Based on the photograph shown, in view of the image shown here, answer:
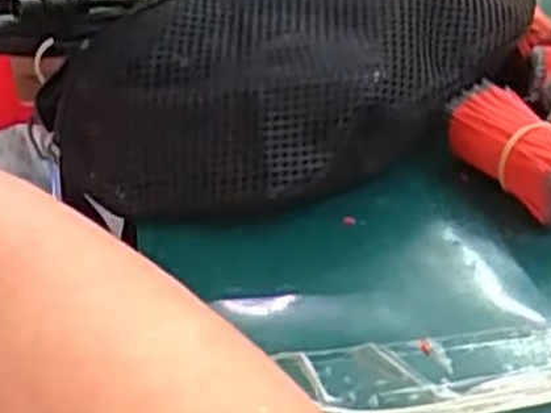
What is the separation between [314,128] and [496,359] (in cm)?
12.1

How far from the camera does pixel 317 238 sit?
0.370 meters

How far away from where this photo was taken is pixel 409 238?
0.367m

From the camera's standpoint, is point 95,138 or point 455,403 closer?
point 455,403

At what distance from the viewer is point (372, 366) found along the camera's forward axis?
30.5 cm

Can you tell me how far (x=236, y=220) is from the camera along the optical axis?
376 millimetres

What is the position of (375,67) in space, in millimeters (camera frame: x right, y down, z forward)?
(41, -57, 377)

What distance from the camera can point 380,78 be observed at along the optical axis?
37.7 cm

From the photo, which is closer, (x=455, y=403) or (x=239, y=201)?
(x=455, y=403)

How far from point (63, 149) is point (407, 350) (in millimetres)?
193

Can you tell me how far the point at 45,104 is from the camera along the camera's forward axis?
1.393ft

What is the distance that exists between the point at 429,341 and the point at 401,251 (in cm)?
5.4

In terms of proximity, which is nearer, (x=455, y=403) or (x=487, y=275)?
(x=455, y=403)

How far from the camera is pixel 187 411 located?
0.192 m

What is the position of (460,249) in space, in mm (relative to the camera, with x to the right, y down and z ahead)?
(72, 17, 354)

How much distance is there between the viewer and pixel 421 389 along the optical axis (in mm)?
294

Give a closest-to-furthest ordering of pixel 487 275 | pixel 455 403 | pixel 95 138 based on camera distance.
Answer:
pixel 455 403, pixel 487 275, pixel 95 138

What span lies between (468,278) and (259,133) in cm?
10.5

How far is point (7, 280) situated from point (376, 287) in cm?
15.7

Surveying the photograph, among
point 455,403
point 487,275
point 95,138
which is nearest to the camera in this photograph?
point 455,403

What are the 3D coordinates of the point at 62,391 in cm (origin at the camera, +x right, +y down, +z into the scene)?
(-4.7, 4.0, 20.2)

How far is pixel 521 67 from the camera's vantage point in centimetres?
45.7
